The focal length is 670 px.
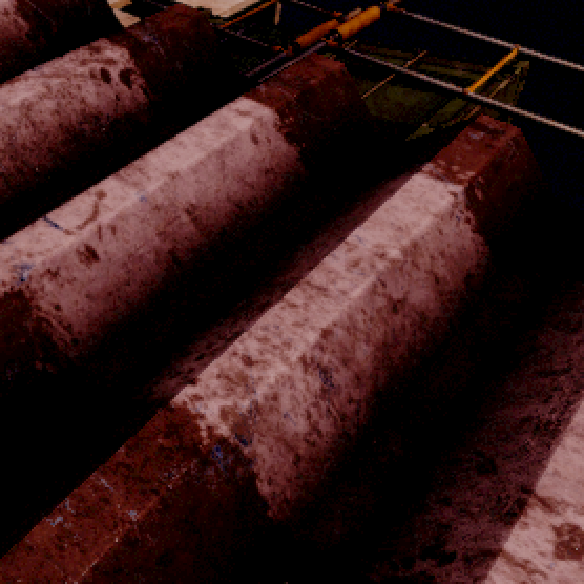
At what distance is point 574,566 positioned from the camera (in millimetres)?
991

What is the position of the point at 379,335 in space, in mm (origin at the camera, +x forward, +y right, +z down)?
(1338, 153, 85)

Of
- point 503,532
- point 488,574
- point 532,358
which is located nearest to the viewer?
point 488,574

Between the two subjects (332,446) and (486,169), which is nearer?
(332,446)

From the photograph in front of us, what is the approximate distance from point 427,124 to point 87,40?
84.0 inches

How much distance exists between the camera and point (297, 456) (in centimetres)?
113

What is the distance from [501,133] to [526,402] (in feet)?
2.69

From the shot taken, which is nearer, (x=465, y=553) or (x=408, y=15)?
(x=465, y=553)

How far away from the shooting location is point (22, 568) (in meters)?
0.81

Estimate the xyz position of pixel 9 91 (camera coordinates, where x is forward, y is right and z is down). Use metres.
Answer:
(1.67, -0.73, -0.52)

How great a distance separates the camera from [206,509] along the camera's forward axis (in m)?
0.98

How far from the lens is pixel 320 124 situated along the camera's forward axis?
1.90m

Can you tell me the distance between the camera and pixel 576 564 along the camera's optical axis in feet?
3.26

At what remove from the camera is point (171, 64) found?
2.03m

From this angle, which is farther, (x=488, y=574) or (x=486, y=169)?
(x=486, y=169)

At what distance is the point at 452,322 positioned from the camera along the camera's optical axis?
1510mm

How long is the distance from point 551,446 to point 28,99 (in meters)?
1.40

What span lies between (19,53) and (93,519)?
170 cm

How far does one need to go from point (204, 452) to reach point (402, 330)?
1.77ft

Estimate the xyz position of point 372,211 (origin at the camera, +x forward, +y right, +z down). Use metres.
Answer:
(1.54, 0.16, -0.17)

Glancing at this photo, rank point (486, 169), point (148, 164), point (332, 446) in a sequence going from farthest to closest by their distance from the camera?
point (486, 169), point (148, 164), point (332, 446)

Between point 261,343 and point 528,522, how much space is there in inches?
18.8

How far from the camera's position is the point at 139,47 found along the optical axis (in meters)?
1.96
